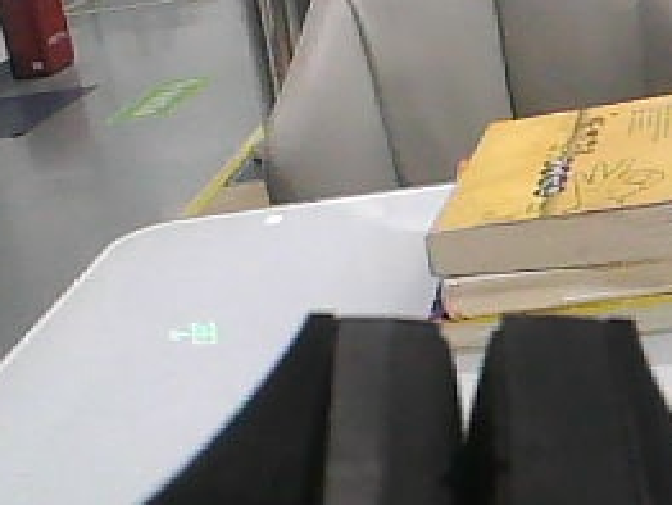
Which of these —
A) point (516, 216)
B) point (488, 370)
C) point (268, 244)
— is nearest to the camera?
point (488, 370)

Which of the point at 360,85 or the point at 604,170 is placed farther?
the point at 360,85

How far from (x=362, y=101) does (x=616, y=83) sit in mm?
241

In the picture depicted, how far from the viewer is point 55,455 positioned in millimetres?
648

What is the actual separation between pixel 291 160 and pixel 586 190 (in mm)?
477

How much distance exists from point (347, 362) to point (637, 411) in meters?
0.03

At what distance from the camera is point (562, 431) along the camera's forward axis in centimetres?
9.6

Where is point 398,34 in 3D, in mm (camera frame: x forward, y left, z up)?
(1183, -59, 207)

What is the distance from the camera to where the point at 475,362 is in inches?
25.39

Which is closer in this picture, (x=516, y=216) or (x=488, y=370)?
(x=488, y=370)

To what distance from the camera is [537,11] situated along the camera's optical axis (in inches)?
46.75

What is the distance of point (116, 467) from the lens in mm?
621

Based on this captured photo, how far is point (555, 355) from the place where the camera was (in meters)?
0.11

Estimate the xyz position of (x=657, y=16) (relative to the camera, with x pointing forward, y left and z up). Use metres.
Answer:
(1.134, -0.298, 0.218)

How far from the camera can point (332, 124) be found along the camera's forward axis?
3.720ft

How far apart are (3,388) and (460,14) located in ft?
2.05

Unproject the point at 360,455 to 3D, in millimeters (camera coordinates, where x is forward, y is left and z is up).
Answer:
(97, -2, -15)

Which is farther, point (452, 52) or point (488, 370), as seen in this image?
point (452, 52)

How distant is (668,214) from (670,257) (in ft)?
0.08

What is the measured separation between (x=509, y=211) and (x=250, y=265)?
0.24 metres

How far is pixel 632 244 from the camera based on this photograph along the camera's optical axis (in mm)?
628

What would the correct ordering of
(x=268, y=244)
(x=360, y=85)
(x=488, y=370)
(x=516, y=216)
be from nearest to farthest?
(x=488, y=370), (x=516, y=216), (x=268, y=244), (x=360, y=85)

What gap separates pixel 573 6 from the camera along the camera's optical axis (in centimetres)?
117.2
